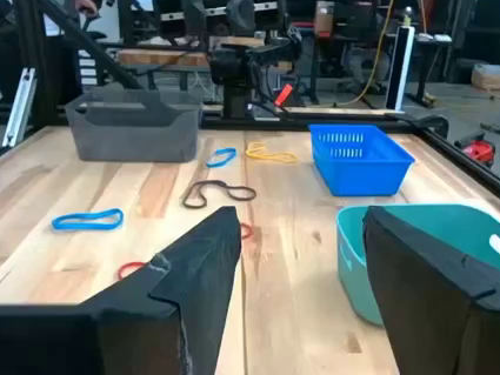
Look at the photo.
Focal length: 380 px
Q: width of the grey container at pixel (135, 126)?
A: 0.184 m.
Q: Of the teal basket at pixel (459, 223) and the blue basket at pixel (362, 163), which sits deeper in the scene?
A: The blue basket.
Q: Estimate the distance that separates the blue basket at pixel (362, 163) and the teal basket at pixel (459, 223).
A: 0.139 m.
